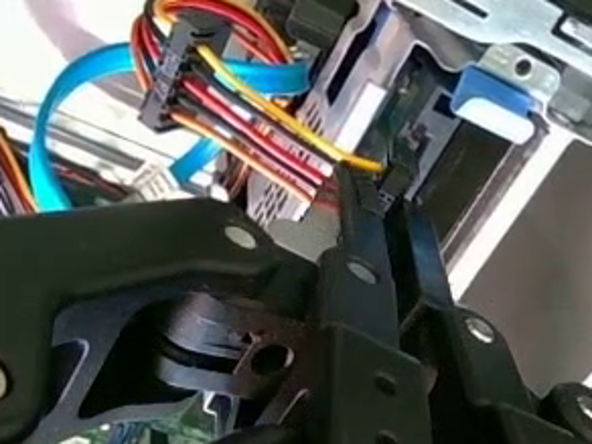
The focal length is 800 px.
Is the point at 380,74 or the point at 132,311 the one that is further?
the point at 380,74

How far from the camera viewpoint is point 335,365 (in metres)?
0.09

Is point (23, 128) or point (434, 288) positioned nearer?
point (434, 288)

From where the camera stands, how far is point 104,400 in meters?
0.10

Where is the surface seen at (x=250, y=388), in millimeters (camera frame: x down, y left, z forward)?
(24, 6, 113)

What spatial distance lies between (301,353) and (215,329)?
0.01 metres

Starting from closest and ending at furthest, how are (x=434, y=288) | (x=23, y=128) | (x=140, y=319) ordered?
(x=140, y=319)
(x=434, y=288)
(x=23, y=128)

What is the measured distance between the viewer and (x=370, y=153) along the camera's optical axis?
0.18 meters

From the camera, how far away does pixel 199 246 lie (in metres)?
0.11

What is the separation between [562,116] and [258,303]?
3.57 inches

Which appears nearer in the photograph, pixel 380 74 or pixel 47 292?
pixel 47 292

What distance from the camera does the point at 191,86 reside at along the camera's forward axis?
0.16 meters

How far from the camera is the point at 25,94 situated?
31.7 centimetres

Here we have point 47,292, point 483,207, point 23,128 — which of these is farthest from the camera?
point 23,128

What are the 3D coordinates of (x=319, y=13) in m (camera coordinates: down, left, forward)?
(-0.036, -0.004, 0.141)

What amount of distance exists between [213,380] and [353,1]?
0.07 meters

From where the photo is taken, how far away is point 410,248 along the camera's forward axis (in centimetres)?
14.4

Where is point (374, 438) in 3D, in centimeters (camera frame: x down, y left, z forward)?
(2.2, -0.8, 8.1)

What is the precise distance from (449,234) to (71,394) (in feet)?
0.36

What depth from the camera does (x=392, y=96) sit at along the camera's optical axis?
17.6 centimetres

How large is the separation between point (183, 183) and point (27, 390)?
0.704 ft

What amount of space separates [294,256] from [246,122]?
0.149ft

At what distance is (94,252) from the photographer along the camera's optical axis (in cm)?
9.4
